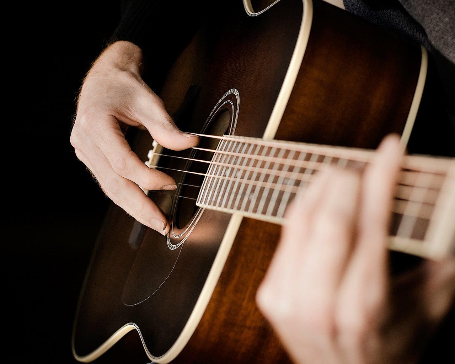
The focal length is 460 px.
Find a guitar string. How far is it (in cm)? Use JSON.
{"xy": [293, 176], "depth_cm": 26.9}
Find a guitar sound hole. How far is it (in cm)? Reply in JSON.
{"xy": [200, 167], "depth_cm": 37.4}
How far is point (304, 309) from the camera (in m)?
0.22
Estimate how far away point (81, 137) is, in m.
0.42
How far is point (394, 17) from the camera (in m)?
0.37
